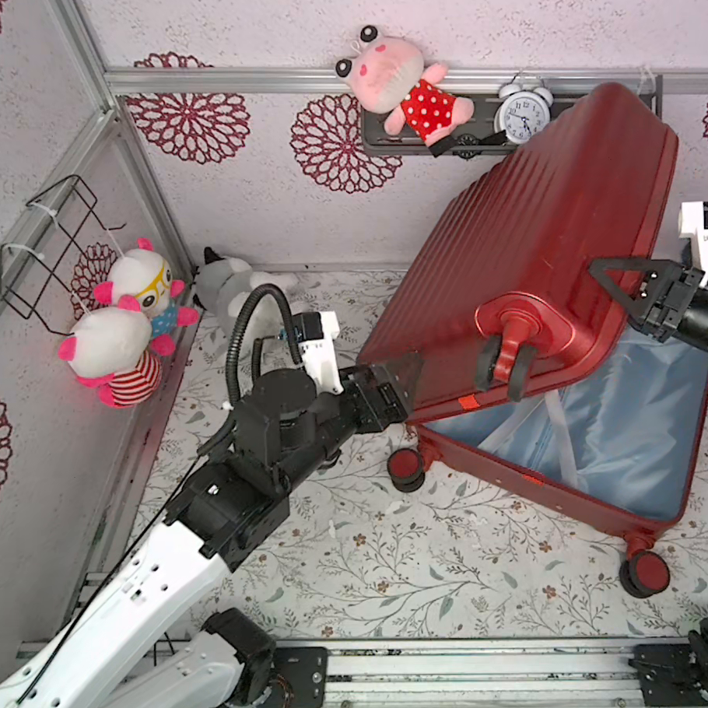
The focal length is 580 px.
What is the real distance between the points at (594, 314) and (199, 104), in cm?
79.0
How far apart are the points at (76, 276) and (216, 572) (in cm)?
63.2
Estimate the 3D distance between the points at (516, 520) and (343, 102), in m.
0.748
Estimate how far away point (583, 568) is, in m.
0.850
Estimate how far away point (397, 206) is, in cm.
115.7
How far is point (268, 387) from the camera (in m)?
0.522
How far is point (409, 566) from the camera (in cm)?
85.1
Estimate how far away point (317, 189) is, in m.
1.129
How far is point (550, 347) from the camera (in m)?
0.572
